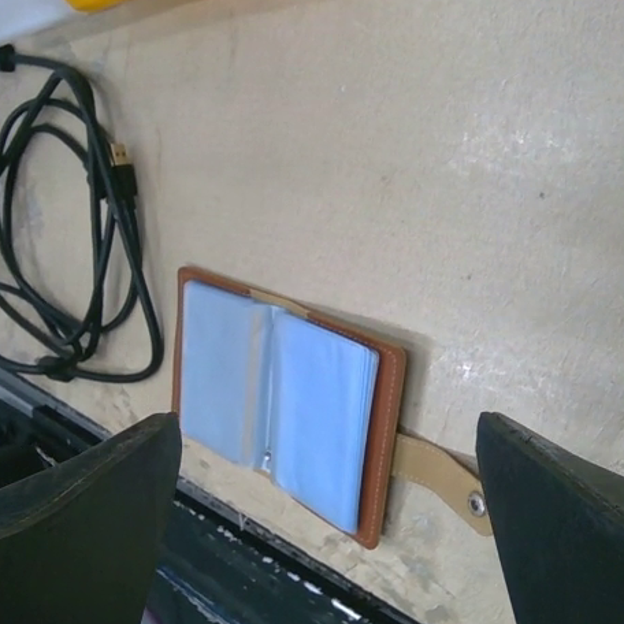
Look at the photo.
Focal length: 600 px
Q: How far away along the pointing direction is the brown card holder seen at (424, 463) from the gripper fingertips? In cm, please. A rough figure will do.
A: 5 centimetres more.
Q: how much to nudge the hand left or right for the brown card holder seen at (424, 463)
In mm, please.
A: Roughly 43 millimetres right for the brown card holder seen at (424, 463).
